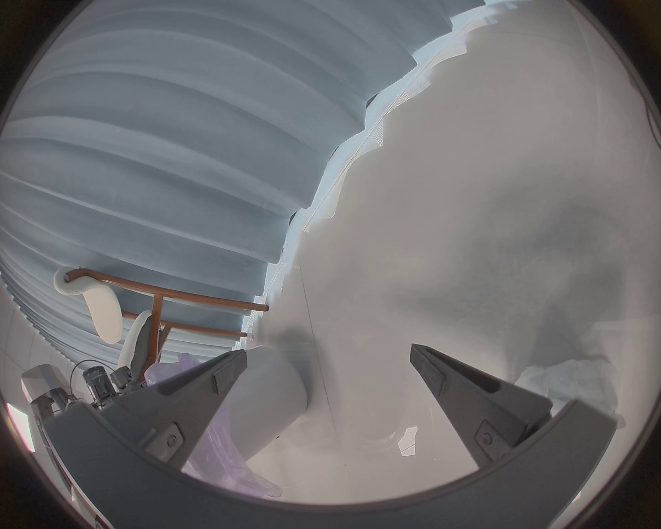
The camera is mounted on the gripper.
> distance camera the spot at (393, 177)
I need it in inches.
Around 12in.
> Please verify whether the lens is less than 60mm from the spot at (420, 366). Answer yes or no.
No.
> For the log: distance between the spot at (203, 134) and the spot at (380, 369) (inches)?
Around 22in.
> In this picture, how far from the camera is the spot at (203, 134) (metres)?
Around 0.29m.
